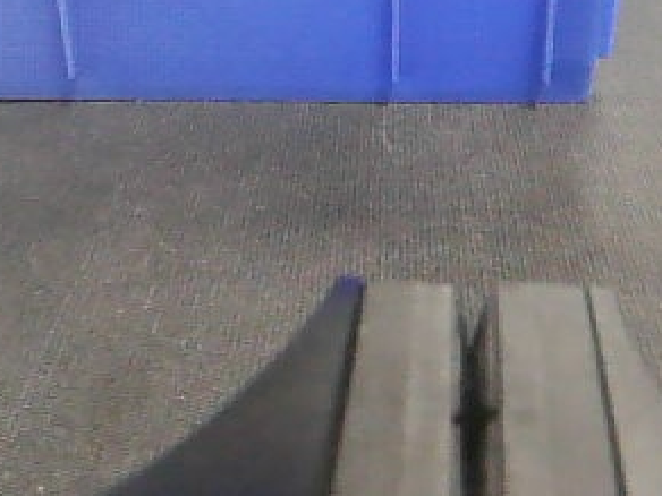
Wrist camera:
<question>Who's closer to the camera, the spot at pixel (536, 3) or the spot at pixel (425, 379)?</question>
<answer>the spot at pixel (425, 379)</answer>
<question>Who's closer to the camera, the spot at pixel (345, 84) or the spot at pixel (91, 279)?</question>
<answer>the spot at pixel (91, 279)</answer>
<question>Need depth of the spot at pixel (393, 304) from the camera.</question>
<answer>11.5 cm</answer>
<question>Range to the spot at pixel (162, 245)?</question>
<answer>39.3 cm</answer>
